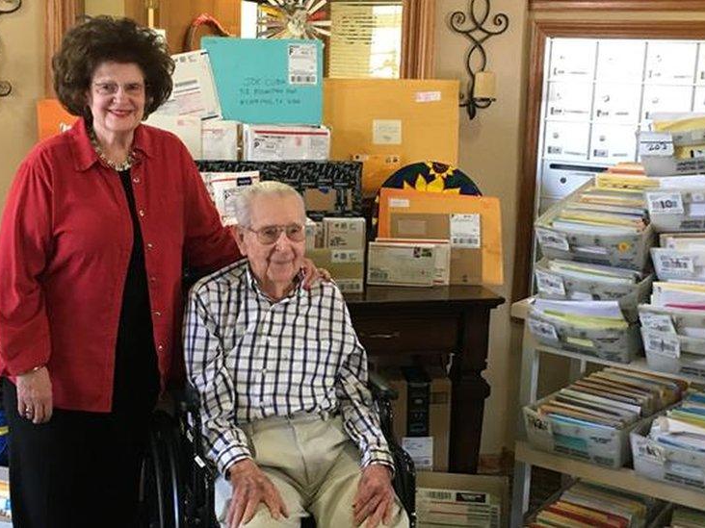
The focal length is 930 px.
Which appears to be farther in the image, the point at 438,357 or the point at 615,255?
the point at 438,357

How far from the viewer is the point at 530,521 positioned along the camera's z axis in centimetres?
253

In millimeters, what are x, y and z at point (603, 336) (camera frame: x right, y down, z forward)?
(613, 177, 2284)

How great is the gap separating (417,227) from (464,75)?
800 millimetres

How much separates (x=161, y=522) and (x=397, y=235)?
110 centimetres

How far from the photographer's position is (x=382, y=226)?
2.67m

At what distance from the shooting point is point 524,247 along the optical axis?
3.37 metres

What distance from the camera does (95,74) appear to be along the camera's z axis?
6.34ft

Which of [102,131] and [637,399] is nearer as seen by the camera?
[102,131]

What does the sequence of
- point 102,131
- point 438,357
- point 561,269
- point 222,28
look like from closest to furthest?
point 102,131 < point 561,269 < point 438,357 < point 222,28

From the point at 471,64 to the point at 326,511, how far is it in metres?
1.80

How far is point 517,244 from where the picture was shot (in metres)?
3.37

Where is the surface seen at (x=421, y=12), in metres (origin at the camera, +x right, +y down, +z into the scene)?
(0.23, -0.85, 3.14)

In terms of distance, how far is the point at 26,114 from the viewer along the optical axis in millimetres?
2831

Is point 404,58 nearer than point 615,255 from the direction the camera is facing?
No

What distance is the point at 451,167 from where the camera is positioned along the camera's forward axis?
2.84m

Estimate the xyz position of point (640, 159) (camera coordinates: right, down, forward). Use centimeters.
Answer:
(71, -26, 229)

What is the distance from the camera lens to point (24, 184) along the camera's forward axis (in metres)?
1.87

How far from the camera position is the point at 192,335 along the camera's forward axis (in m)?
2.03

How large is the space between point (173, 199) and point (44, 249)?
1.04 feet

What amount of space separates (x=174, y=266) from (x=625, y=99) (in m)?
1.82

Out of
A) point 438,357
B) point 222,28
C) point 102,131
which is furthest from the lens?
point 222,28

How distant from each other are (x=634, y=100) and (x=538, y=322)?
1.12 m
